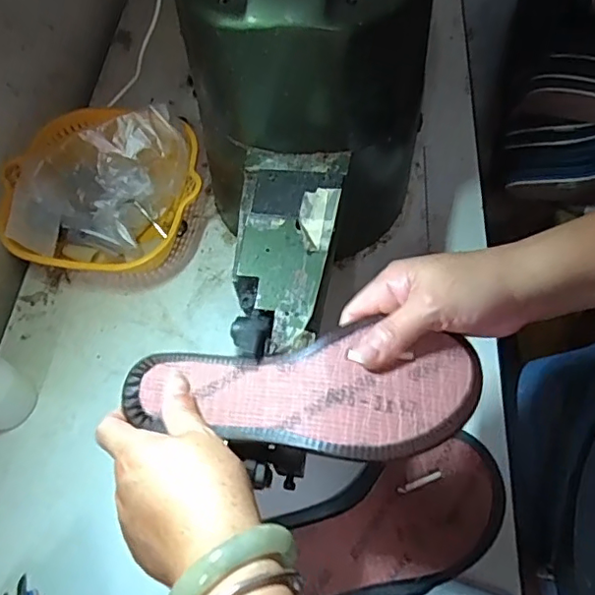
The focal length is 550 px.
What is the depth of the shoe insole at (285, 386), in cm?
35.0
